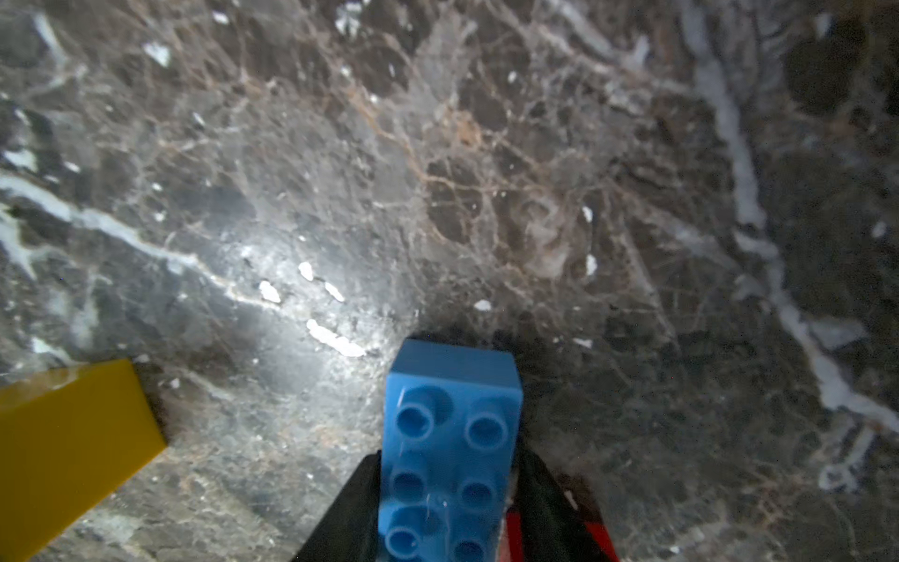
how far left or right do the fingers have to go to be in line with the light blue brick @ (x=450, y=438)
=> 0.1 cm right
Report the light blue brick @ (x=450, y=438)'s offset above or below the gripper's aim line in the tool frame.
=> 2.0 cm up
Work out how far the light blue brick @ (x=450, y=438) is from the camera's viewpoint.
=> 8.1 cm
